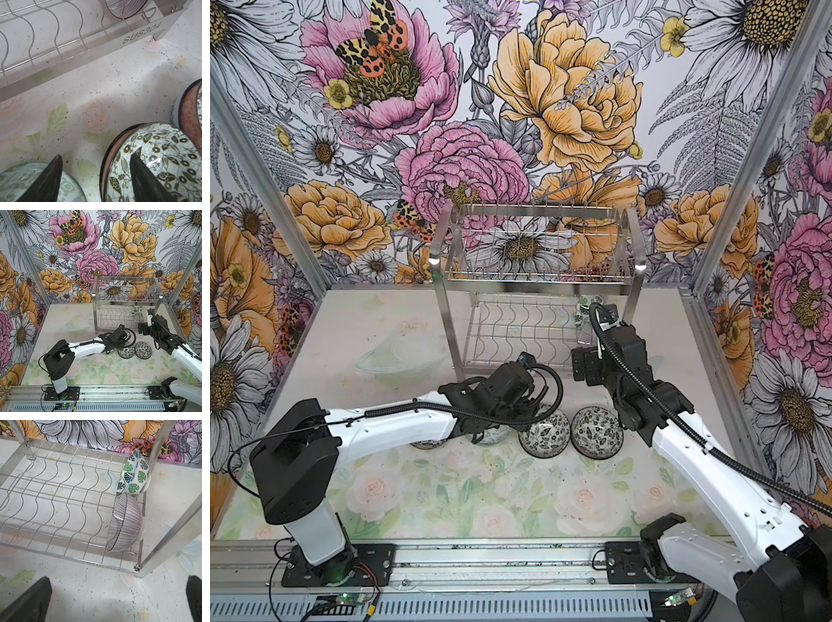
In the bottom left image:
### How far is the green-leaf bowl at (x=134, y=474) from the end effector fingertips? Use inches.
8.8

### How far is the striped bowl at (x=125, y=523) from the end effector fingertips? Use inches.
5.4

